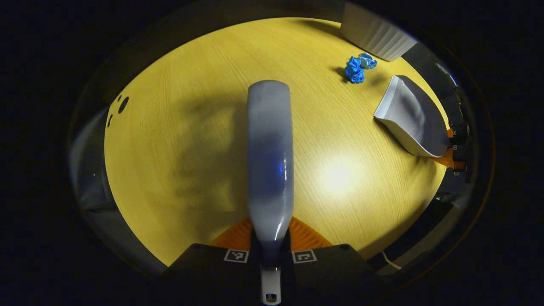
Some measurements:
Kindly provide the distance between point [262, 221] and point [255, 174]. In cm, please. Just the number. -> 4.2
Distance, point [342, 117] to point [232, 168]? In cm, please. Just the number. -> 15.3
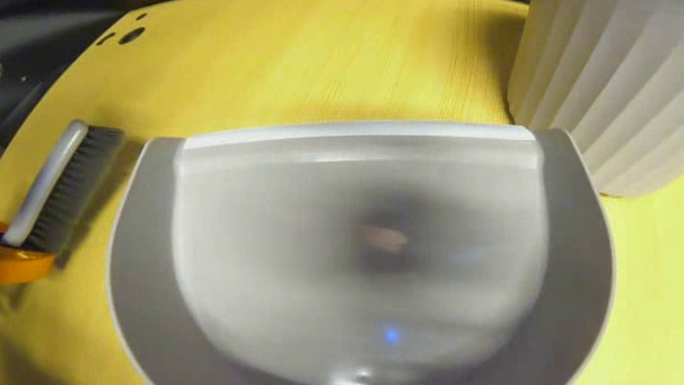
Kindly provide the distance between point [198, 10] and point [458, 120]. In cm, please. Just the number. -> 46.6
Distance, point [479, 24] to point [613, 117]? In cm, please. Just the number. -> 29.0
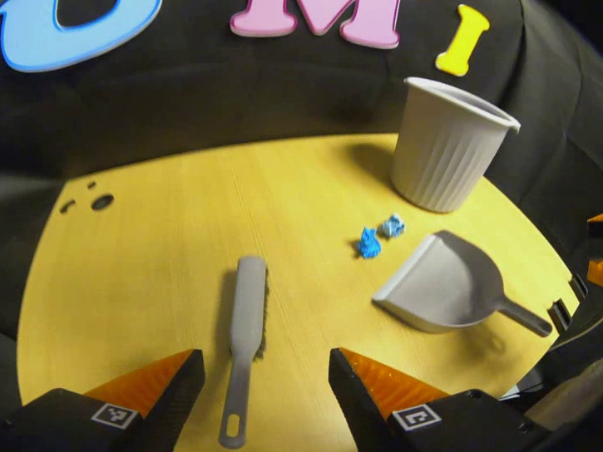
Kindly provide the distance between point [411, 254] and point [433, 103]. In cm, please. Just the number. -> 28.9
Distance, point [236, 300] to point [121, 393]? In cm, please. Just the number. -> 20.5
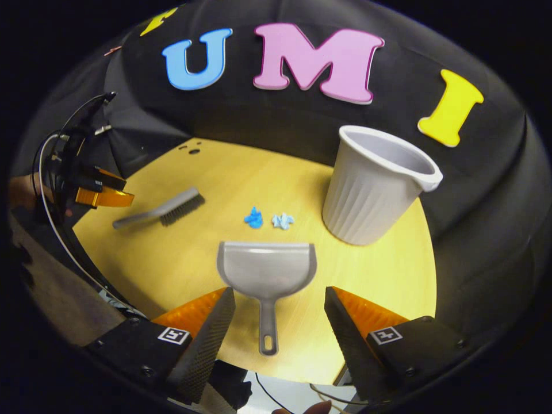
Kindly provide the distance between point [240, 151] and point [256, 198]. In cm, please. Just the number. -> 36.7
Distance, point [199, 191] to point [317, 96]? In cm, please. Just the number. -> 50.6
